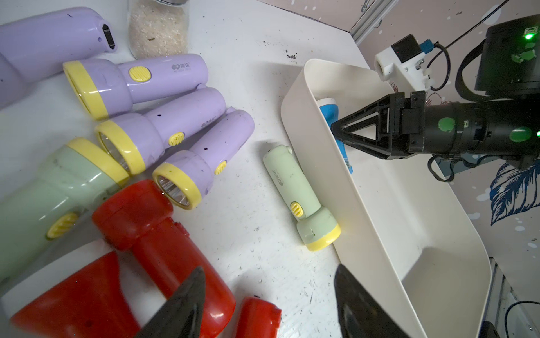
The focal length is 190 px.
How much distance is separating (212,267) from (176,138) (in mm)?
113

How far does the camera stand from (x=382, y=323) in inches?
2.42

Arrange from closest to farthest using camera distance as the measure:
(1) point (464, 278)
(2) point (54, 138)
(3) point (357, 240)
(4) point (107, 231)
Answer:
1. (4) point (107, 231)
2. (2) point (54, 138)
3. (3) point (357, 240)
4. (1) point (464, 278)

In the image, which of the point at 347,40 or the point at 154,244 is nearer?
the point at 154,244

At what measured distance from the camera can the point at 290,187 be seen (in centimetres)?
22.2

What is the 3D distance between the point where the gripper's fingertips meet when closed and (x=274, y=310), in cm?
9.4

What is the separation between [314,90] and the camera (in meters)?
0.340

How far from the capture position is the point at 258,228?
0.216 metres

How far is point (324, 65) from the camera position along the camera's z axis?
289 mm

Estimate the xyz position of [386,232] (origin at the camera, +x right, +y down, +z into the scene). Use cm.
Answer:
(20.0, 10.7, 32.2)

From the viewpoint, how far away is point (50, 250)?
0.125 meters

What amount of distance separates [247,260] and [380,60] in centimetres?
29.2

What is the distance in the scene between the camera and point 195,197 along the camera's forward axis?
0.161 meters

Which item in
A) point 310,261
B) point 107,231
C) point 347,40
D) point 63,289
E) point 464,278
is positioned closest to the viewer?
point 63,289

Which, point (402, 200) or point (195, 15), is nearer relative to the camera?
point (195, 15)

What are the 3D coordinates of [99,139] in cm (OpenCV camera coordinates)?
(-12.7, -1.8, 14.1)

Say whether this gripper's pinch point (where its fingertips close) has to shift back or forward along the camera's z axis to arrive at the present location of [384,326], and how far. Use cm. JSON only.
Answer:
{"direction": "back", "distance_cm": 3.5}

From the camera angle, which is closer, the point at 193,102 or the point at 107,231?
the point at 107,231

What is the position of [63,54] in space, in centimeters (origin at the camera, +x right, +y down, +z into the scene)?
(-17.7, -9.0, 16.3)

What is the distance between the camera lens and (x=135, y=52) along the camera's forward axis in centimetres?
21.1

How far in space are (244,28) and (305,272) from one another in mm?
385

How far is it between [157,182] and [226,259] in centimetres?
9.5

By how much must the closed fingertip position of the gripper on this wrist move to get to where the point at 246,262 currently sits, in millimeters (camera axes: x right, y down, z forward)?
(-23, 44, 101)

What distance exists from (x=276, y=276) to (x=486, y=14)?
0.693 m

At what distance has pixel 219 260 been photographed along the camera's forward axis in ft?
0.608

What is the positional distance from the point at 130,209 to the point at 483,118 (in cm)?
34.5

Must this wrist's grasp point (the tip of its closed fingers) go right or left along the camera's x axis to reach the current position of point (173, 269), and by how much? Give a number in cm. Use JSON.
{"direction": "left", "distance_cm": 6.9}
